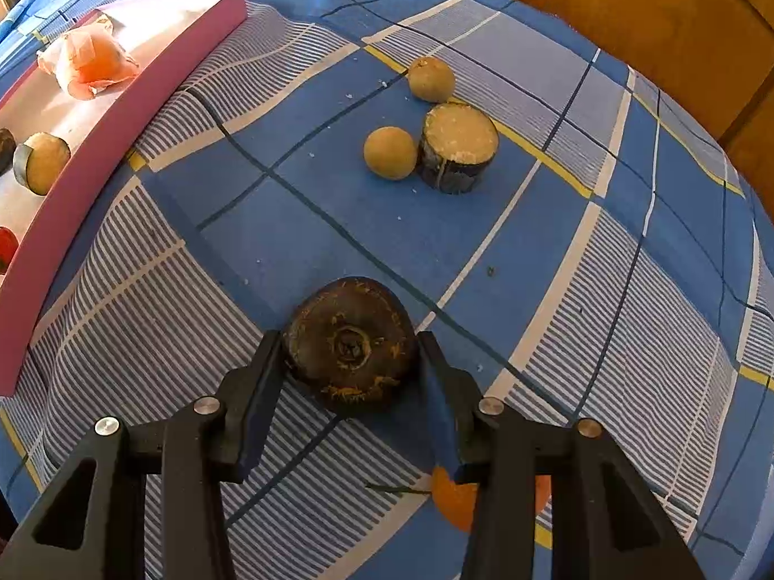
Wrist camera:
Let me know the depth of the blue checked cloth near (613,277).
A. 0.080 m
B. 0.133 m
B
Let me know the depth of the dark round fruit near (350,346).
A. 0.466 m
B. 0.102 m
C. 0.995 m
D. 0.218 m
B
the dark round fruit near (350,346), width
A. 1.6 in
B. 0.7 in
A
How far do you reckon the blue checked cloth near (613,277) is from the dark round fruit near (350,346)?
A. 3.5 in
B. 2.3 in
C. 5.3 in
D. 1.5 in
C
